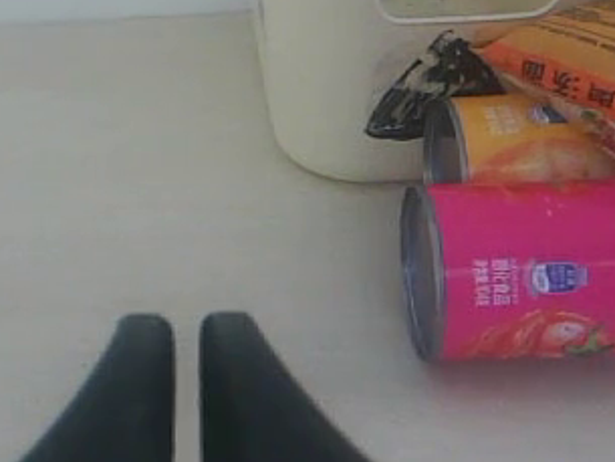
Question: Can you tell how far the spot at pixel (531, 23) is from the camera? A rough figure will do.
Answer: 43 cm

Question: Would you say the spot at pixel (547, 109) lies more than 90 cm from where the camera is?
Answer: no

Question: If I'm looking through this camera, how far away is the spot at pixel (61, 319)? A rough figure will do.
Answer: 41 cm

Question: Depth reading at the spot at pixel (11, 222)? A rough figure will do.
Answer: 47 cm

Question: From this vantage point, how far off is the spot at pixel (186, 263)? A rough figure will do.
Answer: 44 cm

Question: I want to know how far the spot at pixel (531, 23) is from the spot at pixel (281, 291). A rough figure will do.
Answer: 16 cm

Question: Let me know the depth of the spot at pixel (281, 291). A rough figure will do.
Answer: 43 cm

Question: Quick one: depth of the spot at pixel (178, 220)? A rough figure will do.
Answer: 47 cm

